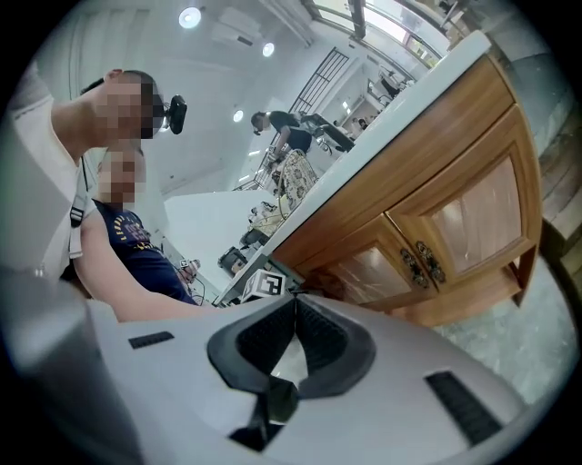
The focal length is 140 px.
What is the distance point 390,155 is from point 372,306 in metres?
0.405

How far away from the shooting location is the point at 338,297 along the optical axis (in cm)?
38.7

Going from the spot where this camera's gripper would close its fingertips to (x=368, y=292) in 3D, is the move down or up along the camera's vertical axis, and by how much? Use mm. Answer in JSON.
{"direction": "down", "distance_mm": 114}

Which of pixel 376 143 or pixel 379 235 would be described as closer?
pixel 376 143

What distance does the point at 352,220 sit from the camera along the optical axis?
220 mm

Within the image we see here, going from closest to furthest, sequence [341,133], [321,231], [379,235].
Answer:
[379,235] → [321,231] → [341,133]

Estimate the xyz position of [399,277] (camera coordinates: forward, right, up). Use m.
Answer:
(0.247, 0.227, -0.102)

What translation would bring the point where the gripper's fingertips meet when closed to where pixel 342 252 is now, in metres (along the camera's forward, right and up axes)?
(0.168, 0.106, 0.006)

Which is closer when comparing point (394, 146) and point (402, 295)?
point (394, 146)

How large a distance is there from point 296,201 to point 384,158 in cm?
74.9

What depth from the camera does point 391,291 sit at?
283mm

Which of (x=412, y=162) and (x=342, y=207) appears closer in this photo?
(x=412, y=162)

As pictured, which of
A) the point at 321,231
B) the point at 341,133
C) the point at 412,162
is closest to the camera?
the point at 412,162

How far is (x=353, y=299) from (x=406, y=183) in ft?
1.134

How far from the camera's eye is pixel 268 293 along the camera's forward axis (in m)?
0.265

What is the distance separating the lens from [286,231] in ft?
0.979

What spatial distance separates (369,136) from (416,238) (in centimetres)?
17.7

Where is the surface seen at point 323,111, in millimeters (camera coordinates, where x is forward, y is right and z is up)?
(4216, 1090, 4563)

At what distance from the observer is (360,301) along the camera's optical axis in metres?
0.358

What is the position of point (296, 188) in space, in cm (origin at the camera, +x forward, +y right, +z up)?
(85.1, 1.4, 26.7)

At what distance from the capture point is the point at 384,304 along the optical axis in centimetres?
32.4

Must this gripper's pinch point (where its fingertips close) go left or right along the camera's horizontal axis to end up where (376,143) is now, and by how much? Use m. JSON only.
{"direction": "right", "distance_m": 0.109}

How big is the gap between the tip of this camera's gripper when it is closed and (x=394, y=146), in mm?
205

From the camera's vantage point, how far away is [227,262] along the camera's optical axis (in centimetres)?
278.4

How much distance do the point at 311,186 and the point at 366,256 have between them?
80.2 cm

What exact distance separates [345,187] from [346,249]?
127mm

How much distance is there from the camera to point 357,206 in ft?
0.663
